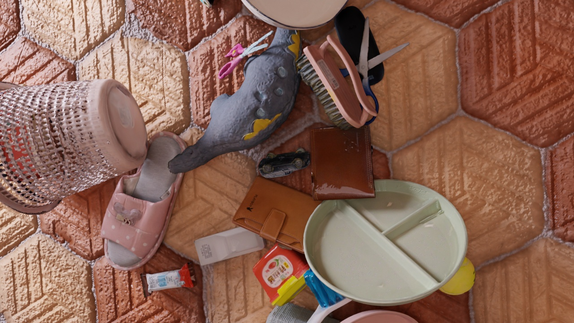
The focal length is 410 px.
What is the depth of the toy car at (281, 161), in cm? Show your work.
Edges: (258, 168), (310, 159)
Physical size parallel to the image plane: about 9.0 cm
Apparent size = sqrt((310 - 258)^2 + (168 - 159)^2) = 53 px
Depth = focal length * physical size / apparent size = 410 * 9.0 / 53 = 69.6 cm
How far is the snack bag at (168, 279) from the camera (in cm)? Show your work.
Edges: (142, 285), (194, 274)
Physical size parallel to the image plane: about 9.8 cm
Apparent size = sqrt((194 - 142)^2 + (285 - 274)^2) = 53 px
Depth = focal length * physical size / apparent size = 410 * 9.8 / 53 = 75.8 cm
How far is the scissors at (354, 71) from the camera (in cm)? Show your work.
Edges: (368, 18), (326, 113)
Physical size parallel to the image plane: about 16.6 cm
Apparent size = sqrt((368 - 326)^2 + (113 - 18)^2) = 104 px
Depth = focal length * physical size / apparent size = 410 * 16.6 / 104 = 65.4 cm
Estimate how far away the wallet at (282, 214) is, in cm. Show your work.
Edges: (233, 217), (303, 244)
Physical size parallel to the image plane: about 12.4 cm
Apparent size = sqrt((303 - 233)^2 + (244 - 217)^2) = 75 px
Depth = focal length * physical size / apparent size = 410 * 12.4 / 75 = 67.8 cm
